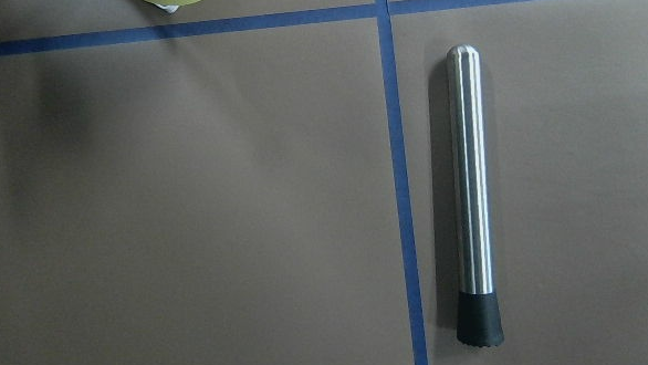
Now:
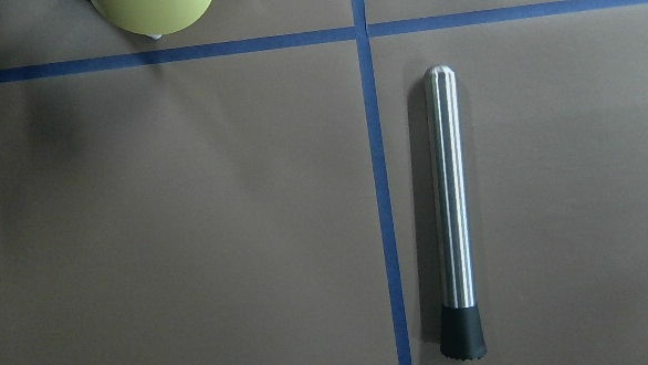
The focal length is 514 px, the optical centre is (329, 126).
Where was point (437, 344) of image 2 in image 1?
[453, 330]
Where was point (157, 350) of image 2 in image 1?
[168, 330]
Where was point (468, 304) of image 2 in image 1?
[486, 291]
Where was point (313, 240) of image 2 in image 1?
[328, 222]
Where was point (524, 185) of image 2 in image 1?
[546, 171]
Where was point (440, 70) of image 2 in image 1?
[464, 50]
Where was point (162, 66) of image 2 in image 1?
[176, 41]
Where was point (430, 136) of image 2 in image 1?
[451, 118]
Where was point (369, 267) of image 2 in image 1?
[385, 251]
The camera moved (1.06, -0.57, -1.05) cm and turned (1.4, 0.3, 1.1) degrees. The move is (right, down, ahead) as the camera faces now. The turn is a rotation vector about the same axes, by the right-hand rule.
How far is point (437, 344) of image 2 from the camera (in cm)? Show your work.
In image 1: (453, 330)
Lens distortion: small
Corrected for the turn = (453, 330) rotated by (-1.4, -0.3, -1.1) degrees = (455, 342)
Shift in x = 455 − 437 = 18 px
Pixels from centre = 455 − 329 = 126 px
Depth = (focal length × move right − pixels from centre × move ahead) / shift = (514 × 1.06 − 126 × (-1.05)) / 18 = (544.84 − (-132.3)) / 18 = 677.14 / 18 = 37.6 cm
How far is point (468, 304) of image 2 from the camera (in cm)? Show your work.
In image 1: (486, 291)
Lens distortion: small
Corrected for the turn = (486, 291) rotated by (-1.4, -0.3, -1.1) degrees = (488, 302)
Shift in x = 488 − 468 = 20 px
Pixels from centre = 488 − 329 = 159 px
Depth = (focal length × move right − pixels from centre × move ahead) / shift = (514 × 1.06 − 159 × (-1.05)) / 20 = (544.84 − (-166.95)) / 20 = 711.79 / 20 = 35.6 cm
